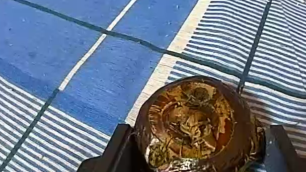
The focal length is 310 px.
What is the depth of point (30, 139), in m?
0.116
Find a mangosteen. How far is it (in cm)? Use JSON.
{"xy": [199, 134], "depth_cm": 10.1}
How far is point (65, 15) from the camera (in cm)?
16.8
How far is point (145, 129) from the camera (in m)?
0.105
